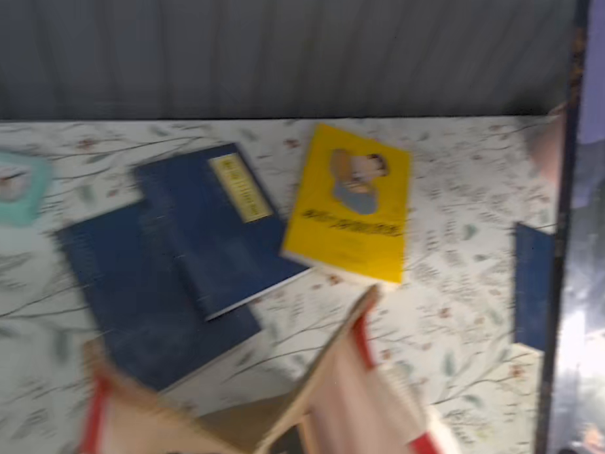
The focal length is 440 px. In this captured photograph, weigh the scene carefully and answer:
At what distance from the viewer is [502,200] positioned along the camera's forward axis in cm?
63.5

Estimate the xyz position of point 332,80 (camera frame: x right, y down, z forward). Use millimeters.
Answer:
(46, -190, 613)

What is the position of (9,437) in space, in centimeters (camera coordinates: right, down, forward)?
(-22.9, 15.7, 39.2)

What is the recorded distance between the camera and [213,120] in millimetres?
603

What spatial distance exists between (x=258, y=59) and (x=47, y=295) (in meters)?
0.33

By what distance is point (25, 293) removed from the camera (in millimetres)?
450

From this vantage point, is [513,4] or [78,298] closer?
[78,298]

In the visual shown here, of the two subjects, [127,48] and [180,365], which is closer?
[180,365]

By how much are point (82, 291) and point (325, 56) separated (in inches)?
14.91

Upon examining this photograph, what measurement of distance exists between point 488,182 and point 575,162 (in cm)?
54.2

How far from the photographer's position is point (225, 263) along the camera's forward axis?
1.581ft

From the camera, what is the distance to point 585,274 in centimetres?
14.2

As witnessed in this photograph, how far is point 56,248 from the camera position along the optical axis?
476 mm

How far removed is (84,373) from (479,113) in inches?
26.40

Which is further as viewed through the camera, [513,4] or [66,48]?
[513,4]

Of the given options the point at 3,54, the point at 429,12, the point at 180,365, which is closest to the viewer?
the point at 180,365

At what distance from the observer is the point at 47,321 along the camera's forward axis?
441 mm

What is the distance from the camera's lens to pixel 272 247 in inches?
20.00

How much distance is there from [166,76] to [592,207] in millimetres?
519

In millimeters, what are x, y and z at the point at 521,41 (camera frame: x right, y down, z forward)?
(333, -262, 621)

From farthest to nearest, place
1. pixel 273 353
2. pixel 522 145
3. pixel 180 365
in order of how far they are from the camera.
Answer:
pixel 522 145 > pixel 273 353 > pixel 180 365

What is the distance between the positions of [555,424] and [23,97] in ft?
1.97

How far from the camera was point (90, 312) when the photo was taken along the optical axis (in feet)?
1.46
